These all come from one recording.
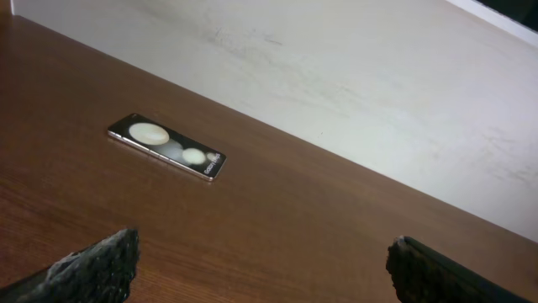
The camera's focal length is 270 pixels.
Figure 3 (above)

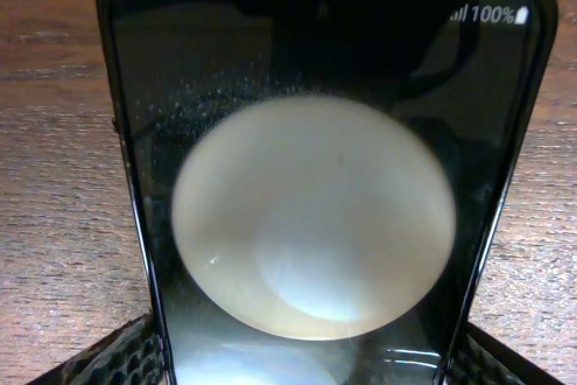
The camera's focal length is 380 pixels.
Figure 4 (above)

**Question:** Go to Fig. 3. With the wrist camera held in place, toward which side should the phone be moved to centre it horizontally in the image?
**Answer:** right

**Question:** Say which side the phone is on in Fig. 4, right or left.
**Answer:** right

